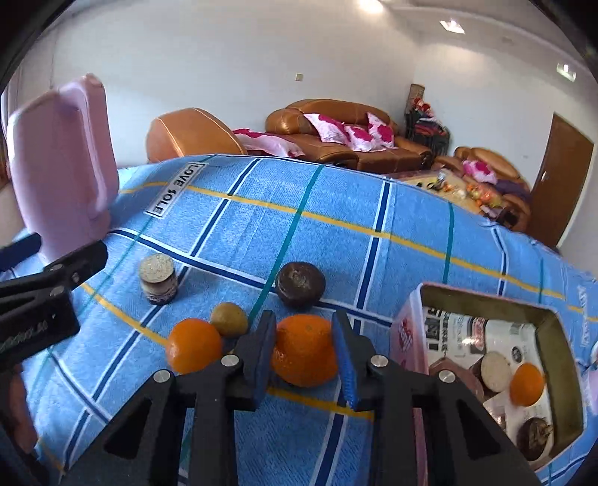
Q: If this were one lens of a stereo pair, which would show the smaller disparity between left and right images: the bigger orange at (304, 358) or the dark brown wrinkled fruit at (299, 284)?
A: the dark brown wrinkled fruit
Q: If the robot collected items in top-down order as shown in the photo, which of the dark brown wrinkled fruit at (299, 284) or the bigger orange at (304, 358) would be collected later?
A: the bigger orange
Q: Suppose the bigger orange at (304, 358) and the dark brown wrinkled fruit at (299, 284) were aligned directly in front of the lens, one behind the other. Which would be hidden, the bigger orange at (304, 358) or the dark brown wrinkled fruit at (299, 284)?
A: the dark brown wrinkled fruit
